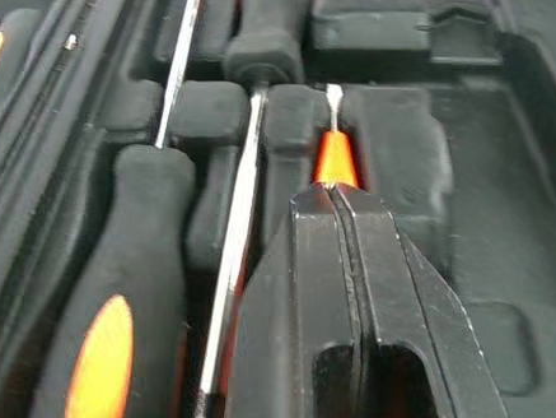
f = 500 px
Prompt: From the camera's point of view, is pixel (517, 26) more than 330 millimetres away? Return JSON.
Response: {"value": false}

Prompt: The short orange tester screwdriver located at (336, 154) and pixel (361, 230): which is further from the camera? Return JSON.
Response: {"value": "short orange tester screwdriver located at (336, 154)"}

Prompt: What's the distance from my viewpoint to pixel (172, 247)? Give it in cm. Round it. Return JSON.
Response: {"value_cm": 10}

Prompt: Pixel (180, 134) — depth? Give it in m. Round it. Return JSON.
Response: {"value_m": 0.12}

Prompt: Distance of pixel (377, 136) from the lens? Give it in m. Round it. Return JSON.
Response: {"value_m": 0.11}

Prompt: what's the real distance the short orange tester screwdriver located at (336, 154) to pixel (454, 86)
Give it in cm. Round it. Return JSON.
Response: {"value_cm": 6}

